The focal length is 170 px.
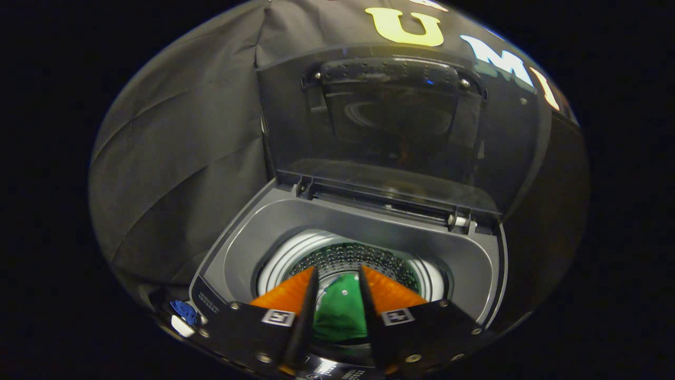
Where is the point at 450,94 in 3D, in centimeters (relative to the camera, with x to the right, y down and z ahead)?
(11.2, -12.4, 12.3)

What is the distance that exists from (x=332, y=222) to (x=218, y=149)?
1.779 ft

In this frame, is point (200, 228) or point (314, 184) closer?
point (314, 184)

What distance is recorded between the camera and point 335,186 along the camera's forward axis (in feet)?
0.906

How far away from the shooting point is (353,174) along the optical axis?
9.98 inches

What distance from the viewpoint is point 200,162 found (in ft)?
1.454

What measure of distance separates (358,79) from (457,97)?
11.2 cm

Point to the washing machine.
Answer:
[369,232]

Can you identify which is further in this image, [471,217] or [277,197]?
[277,197]

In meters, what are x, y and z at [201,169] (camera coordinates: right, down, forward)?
(-0.502, -0.114, 0.455)

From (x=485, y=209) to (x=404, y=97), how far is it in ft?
0.670

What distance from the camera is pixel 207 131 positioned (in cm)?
42.0

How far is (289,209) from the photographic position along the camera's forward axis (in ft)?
0.907

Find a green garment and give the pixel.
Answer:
[340, 312]

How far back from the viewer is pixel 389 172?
23.1 centimetres

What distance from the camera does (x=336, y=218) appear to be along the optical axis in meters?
0.260

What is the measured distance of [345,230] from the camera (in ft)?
0.862

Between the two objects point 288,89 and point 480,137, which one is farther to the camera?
point 288,89

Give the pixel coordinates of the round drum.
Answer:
[348,258]

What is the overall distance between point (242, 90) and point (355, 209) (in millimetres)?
660
